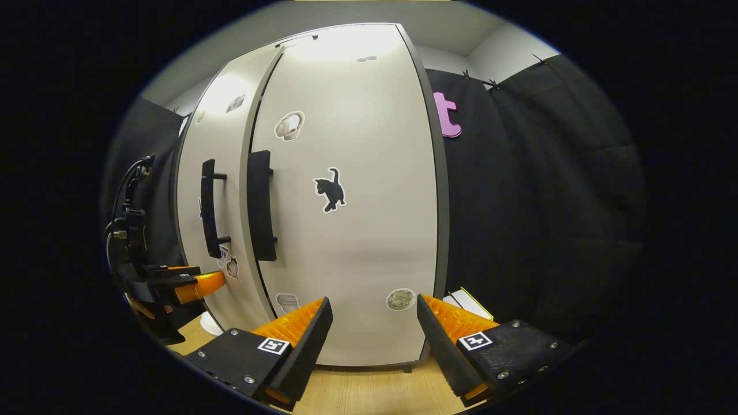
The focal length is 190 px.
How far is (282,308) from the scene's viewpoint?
0.754 feet

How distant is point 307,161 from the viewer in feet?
0.697

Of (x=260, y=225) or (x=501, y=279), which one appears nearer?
(x=260, y=225)

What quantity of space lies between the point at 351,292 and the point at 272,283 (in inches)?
4.70

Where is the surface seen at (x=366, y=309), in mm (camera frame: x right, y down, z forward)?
(-5, 159, 231)

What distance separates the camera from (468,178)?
65.9 cm

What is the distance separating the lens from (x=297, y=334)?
0.085m

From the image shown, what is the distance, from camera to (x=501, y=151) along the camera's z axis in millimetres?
644

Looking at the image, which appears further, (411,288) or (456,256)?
(456,256)

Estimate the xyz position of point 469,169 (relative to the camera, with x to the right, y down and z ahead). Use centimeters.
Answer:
(40.7, -20.0, 65.6)

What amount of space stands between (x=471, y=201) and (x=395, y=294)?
1.980 feet

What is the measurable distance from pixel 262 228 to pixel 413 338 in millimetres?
301

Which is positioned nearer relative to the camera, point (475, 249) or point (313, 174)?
point (313, 174)

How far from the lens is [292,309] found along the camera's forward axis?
231 millimetres

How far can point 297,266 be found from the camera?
8.77 inches

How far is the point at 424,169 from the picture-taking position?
8.62 inches

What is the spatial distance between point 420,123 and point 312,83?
0.588 feet

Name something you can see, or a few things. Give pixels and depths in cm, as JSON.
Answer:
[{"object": "pale shoe cabinet", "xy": [357, 231], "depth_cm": 22.1}]
